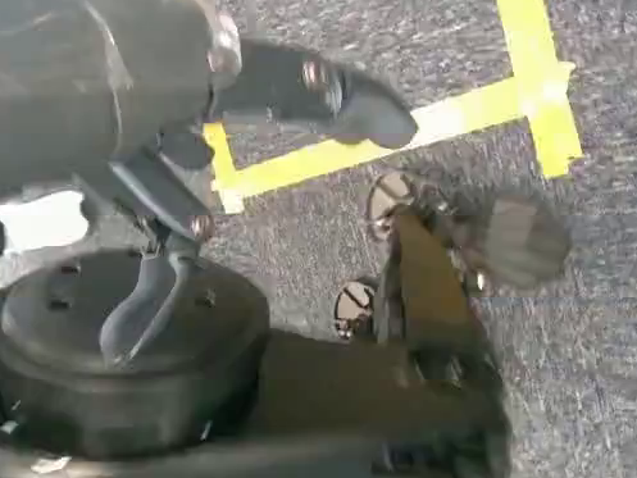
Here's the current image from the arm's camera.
- Distance of the spot at (x=388, y=186) from camera < 35 cm? (yes/no)
- No
- Distance of the spot at (x=610, y=136) from camera < 30 cm? (yes/no)
- No
- Distance of the spot at (x=490, y=63) from camera < 120 cm? (yes/no)
- Yes
- Distance of the spot at (x=300, y=246) from camera < 100 cm? (yes/no)
- Yes
- Distance of the spot at (x=514, y=136) from camera < 80 cm? (yes/no)
- Yes
- Distance of the spot at (x=506, y=350) from camera < 100 cm? (yes/no)
- Yes
- Does the spot at (x=240, y=223) sit beyond the 40 cm mark from the camera? (yes/no)
- Yes
